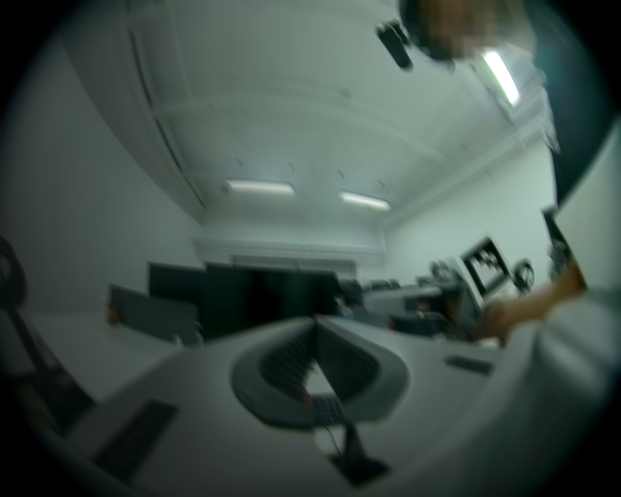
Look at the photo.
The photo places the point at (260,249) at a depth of 3.56 m.
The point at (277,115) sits 1.82 m from the camera.
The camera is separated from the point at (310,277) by 0.69 m.
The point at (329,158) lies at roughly 2.65 m from the camera.
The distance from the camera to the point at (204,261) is 3.29 m.
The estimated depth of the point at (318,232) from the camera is 3.97 m.
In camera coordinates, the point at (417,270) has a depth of 3.05 m.
